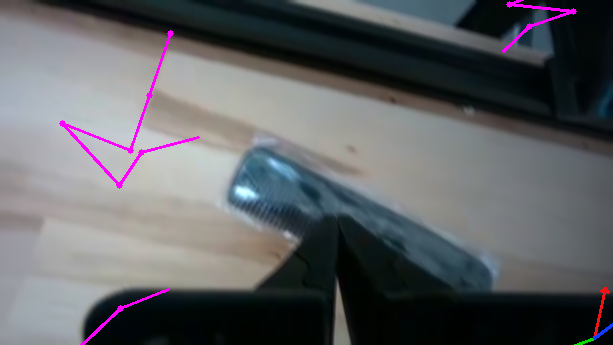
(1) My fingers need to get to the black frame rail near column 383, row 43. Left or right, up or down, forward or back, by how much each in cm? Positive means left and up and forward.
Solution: -2.5, 6.2, 6.2
